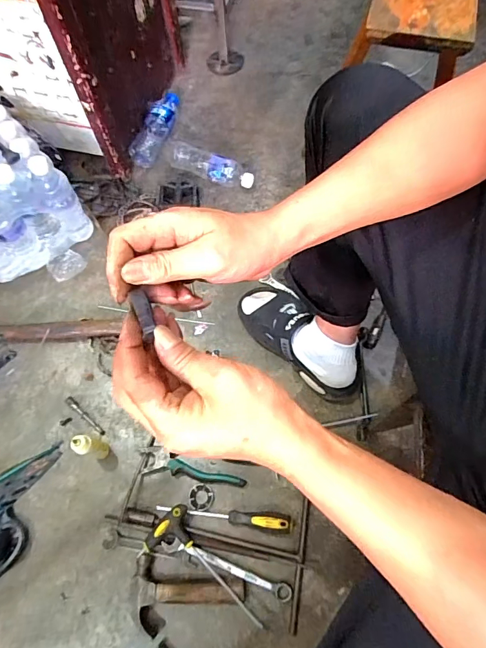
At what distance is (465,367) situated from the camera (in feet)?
1.25

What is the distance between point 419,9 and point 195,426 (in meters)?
0.70

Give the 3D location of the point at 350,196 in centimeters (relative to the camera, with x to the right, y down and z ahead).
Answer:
(8.8, -10.6, 33.1)

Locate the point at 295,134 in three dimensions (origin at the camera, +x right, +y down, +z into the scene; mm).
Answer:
(135, -488, 1024)

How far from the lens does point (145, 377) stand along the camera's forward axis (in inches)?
10.93

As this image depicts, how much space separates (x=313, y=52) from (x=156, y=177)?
643 mm

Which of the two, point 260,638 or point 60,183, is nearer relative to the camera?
point 260,638

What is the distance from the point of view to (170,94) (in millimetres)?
1053

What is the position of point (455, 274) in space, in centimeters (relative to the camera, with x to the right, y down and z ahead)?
(20.2, -4.8, 38.7)

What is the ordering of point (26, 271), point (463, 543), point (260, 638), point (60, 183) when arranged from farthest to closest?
point (26, 271) → point (60, 183) → point (260, 638) → point (463, 543)

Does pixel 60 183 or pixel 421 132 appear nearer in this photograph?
pixel 421 132

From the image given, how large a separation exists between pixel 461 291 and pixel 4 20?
877 mm

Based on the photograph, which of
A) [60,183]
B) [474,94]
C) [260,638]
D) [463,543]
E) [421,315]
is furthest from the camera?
[60,183]

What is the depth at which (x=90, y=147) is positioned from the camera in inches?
39.00

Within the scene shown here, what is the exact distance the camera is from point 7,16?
699 millimetres

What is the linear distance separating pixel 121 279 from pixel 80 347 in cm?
59.0

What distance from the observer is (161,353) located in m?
0.29

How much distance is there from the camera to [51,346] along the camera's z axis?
83.2 centimetres

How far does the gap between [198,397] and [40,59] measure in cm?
82.8

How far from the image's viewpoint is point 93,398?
79.3cm

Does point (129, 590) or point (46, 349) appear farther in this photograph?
point (46, 349)

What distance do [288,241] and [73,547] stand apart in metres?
0.66

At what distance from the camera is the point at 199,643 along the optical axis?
64.5 cm
